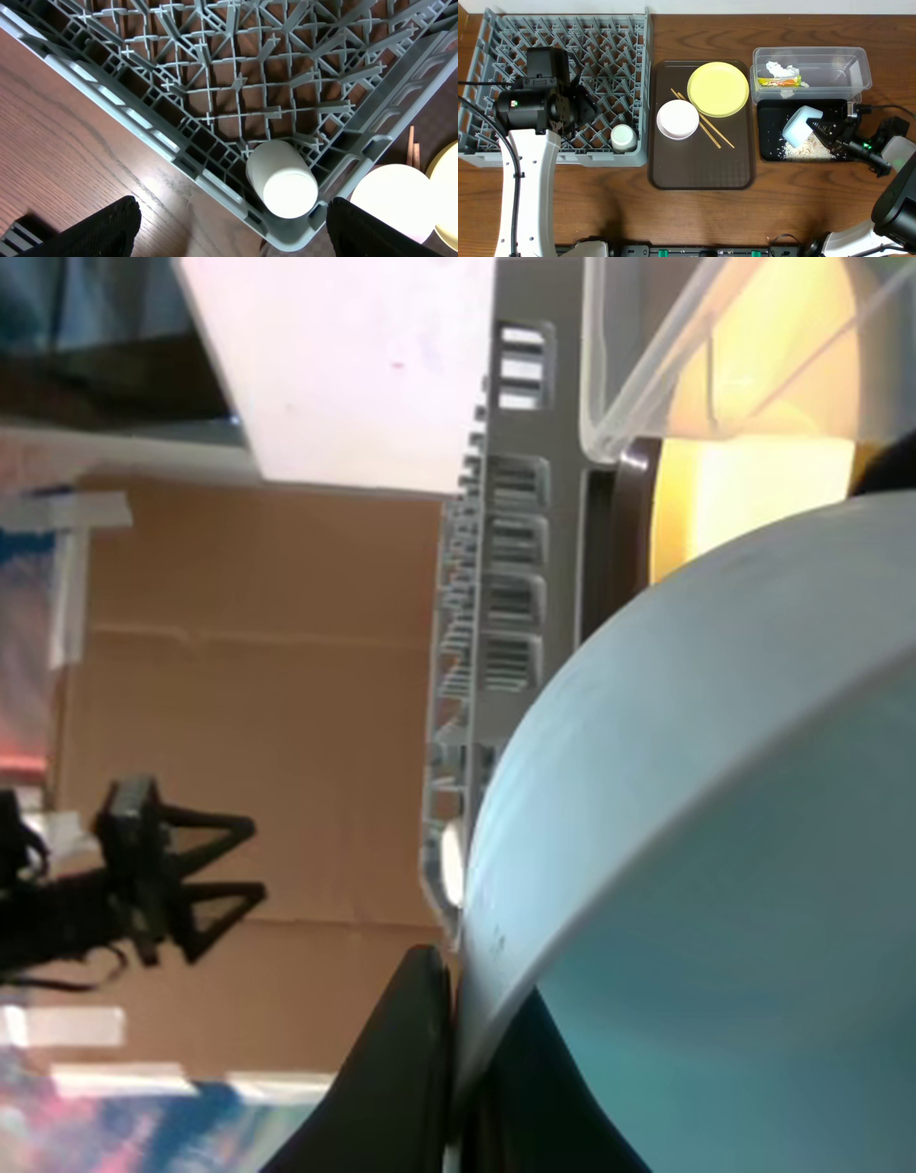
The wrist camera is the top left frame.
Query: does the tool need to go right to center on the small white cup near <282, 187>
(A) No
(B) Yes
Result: (B) Yes
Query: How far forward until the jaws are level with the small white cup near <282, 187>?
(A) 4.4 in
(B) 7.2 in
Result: (A) 4.4 in
